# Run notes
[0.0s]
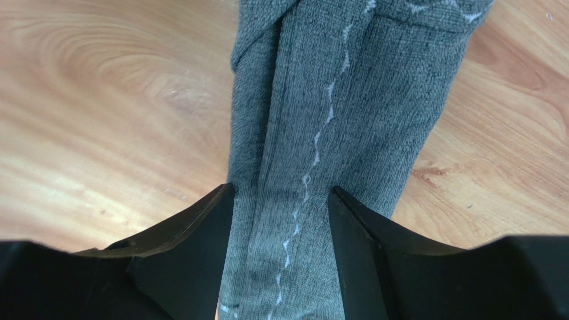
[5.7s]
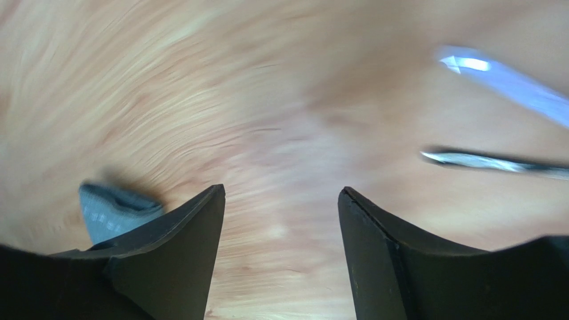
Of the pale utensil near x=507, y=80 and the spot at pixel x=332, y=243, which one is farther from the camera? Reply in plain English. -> The spot at pixel x=332, y=243 is more distant.
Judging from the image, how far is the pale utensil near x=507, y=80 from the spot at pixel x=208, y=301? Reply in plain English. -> 13.8 inches or so.
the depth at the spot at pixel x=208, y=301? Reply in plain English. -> 13.3 inches, roughly.
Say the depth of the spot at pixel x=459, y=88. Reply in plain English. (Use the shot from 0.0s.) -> Maybe 5.3 inches.
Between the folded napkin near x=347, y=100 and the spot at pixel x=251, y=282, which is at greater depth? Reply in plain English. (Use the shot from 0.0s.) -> That would be the spot at pixel x=251, y=282.
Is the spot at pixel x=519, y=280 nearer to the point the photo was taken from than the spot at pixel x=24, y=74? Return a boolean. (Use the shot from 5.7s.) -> true
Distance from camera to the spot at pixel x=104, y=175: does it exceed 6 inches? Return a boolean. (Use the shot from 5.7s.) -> true
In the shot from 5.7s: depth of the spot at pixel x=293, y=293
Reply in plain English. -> Approximately 11.1 inches.
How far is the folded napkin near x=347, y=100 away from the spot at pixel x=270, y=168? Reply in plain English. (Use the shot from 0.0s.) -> roughly 1.9 inches
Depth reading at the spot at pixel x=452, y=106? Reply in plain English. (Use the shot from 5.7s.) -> Approximately 6.7 inches.
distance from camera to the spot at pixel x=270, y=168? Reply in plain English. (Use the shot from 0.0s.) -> 5.5 inches.
